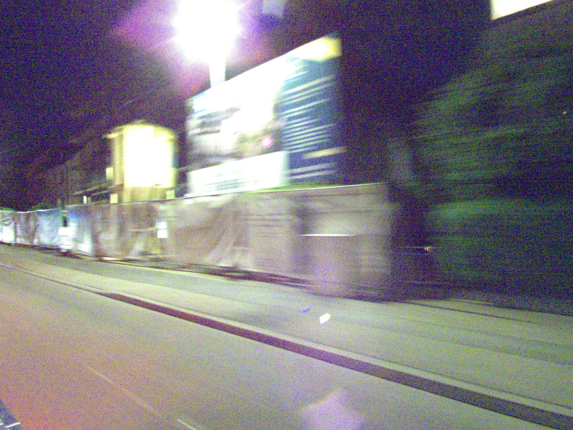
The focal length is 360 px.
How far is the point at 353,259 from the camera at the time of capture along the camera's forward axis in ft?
21.4

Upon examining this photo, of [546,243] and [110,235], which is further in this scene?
[110,235]

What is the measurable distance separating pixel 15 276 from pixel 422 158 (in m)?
13.8

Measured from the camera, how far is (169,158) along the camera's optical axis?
13376mm

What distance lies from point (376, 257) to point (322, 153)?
2.52 m

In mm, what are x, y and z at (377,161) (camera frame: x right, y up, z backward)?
(3278, 1877, -13313)

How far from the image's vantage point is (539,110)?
5.24 m

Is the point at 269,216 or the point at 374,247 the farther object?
the point at 269,216

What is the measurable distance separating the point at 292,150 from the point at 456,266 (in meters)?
4.02

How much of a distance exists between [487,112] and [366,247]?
284 cm

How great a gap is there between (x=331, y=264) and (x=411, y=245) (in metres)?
1.75

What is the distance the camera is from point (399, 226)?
7.04 m

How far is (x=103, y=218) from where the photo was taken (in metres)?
11.9

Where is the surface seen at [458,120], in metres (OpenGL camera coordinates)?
(2.88, 1.54, -6.20)

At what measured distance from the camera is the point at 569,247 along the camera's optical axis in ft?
16.8

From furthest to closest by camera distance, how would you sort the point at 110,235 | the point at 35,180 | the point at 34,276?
1. the point at 35,180
2. the point at 110,235
3. the point at 34,276

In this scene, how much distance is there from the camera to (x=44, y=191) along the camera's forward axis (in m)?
41.7

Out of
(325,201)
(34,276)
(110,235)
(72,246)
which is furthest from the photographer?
(72,246)

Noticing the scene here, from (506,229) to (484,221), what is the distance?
323mm

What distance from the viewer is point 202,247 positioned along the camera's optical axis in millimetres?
9144

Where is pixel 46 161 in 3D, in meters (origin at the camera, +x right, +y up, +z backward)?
(-34.01, 7.38, -49.73)

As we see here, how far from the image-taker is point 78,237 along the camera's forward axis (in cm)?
1352

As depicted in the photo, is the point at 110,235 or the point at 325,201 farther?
the point at 110,235
